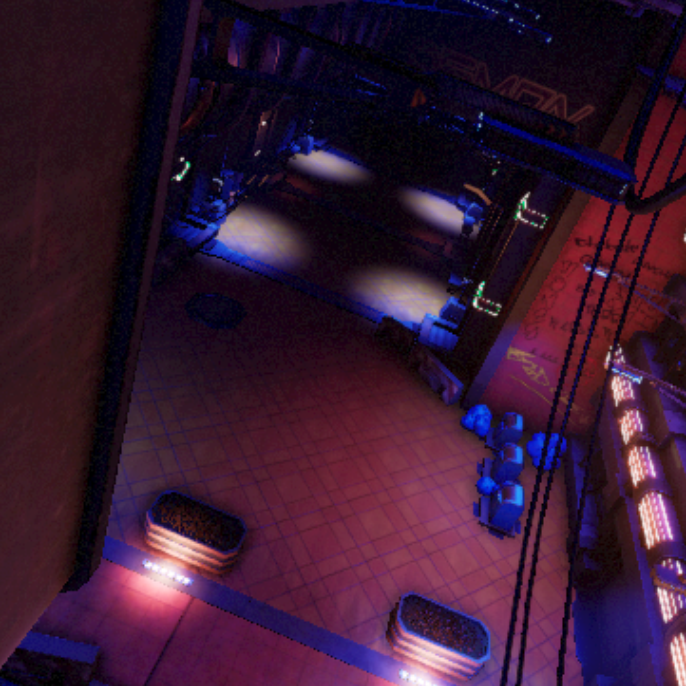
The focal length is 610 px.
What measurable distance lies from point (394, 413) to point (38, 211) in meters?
20.0

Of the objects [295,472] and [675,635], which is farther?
[295,472]

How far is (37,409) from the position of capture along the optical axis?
174 centimetres

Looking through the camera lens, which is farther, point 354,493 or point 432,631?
point 354,493

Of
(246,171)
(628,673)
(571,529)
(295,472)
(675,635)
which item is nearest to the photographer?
(675,635)

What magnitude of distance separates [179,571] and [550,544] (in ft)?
34.8

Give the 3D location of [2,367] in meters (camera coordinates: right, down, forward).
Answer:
(-0.78, 0.04, 1.48)

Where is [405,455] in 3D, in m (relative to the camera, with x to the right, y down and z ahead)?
(2.07, 3.41, 19.67)

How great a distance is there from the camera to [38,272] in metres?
1.44

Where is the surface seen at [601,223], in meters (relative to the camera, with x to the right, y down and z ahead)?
(7.88, -3.69, 17.61)

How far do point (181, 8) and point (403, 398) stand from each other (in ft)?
68.2

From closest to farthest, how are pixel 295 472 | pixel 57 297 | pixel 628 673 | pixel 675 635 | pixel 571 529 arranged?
pixel 57 297 → pixel 675 635 → pixel 628 673 → pixel 295 472 → pixel 571 529

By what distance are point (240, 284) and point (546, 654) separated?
16.1 meters

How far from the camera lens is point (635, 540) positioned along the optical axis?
15295 mm

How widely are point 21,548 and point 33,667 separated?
39.9 ft

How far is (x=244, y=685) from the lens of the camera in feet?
43.7

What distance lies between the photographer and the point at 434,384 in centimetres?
2253

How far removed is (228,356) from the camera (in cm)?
2084

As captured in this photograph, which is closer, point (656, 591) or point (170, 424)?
point (656, 591)

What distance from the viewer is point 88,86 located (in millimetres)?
1282

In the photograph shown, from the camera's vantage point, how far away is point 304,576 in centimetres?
1551

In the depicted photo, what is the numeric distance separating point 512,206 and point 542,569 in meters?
17.4

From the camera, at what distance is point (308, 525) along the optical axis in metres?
16.7
